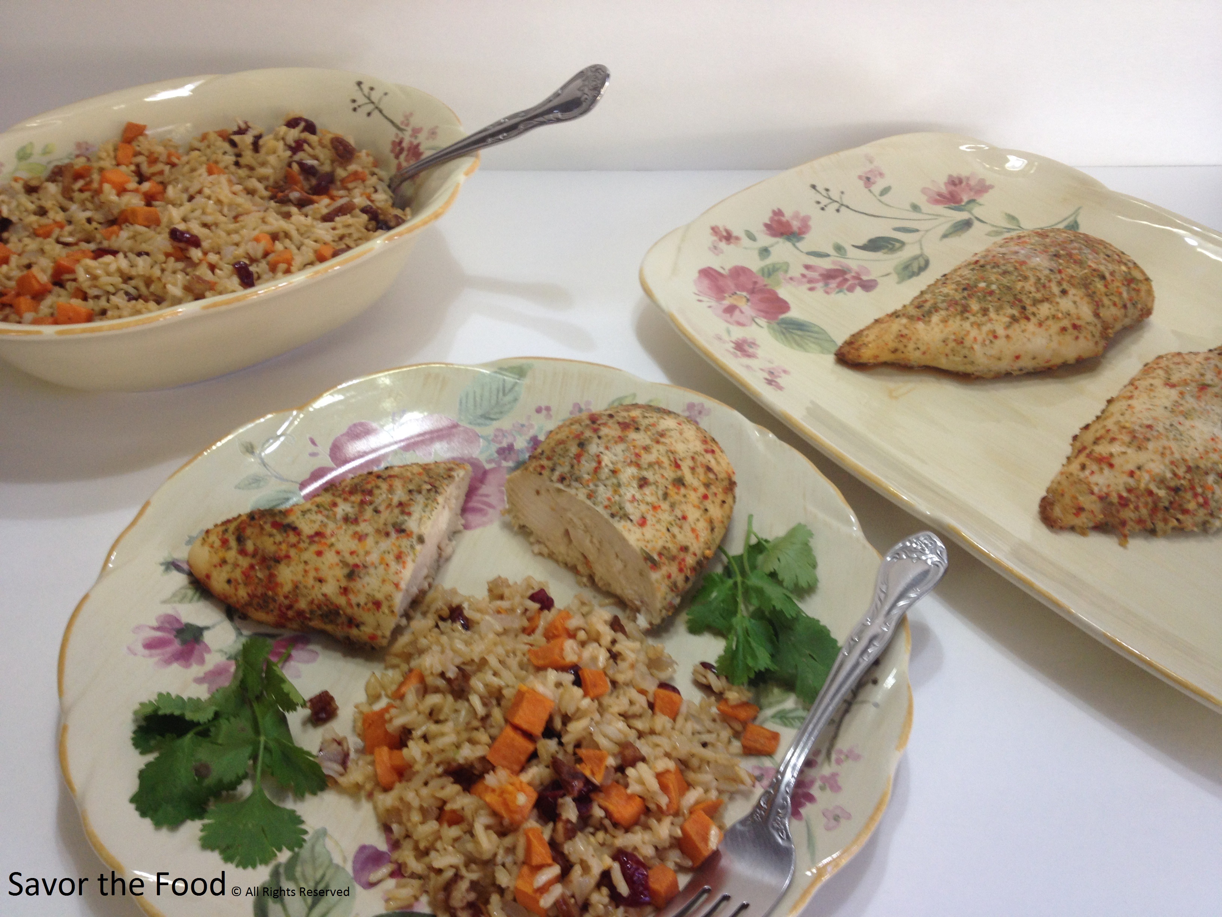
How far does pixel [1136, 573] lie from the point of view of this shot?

412 mm.

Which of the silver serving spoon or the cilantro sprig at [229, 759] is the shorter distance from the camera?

The cilantro sprig.

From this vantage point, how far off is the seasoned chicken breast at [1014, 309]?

504 mm.

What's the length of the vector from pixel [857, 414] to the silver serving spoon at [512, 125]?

213 mm.

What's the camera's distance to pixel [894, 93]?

629 mm.

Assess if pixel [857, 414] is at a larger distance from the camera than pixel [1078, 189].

No.

